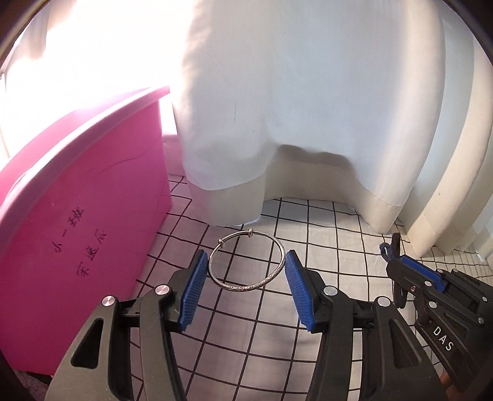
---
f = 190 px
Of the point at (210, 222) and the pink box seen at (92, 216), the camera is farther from the point at (210, 222).
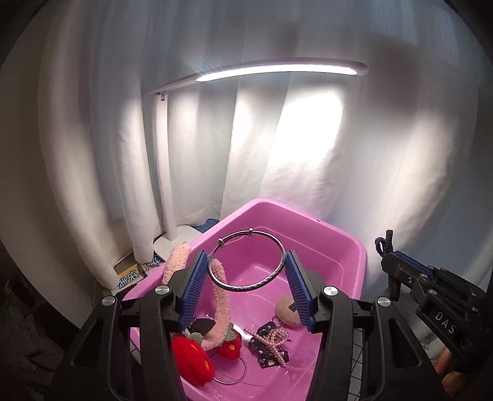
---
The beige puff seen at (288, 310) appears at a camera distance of 34.9 cm.
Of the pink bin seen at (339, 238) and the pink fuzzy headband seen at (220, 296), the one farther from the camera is the pink bin.
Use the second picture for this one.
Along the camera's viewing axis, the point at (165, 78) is 29.4 cm out.
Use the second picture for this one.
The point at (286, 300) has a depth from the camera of 37.8 cm.
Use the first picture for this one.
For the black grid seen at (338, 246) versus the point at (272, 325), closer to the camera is the point at (272, 325).
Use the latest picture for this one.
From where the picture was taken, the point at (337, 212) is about 44.2 cm away.
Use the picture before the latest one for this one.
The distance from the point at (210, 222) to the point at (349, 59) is 32.3 cm.
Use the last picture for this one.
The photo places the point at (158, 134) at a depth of 33.9 cm.
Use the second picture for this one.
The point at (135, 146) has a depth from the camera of 33.8 cm.
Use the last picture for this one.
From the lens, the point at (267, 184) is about 47.3 cm away.
